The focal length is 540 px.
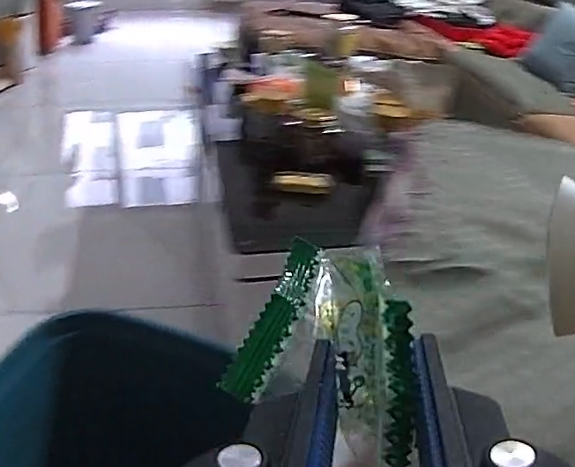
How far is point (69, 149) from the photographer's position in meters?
2.035

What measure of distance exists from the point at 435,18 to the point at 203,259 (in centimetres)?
193.1

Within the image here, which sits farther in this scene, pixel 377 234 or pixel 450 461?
pixel 377 234

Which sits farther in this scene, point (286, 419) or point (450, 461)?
point (286, 419)

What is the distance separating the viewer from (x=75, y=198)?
171.6 centimetres

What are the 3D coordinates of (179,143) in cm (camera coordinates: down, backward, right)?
(-35.2, -210.9, -43.4)

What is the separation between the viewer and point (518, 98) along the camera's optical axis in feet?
5.848

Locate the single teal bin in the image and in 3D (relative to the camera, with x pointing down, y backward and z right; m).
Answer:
[25, 423], at (0.113, -0.288, -0.163)

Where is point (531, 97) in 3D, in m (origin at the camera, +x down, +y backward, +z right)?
(-0.504, -1.806, 0.884)

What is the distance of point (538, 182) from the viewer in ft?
1.245

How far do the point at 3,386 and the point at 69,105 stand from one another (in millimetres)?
2443

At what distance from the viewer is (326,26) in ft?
5.952

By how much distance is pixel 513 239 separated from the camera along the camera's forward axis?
0.303 m

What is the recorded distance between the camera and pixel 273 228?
91.4 cm

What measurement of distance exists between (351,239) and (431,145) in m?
0.476

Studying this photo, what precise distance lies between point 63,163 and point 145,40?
1878 millimetres

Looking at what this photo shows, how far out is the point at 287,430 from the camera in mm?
93
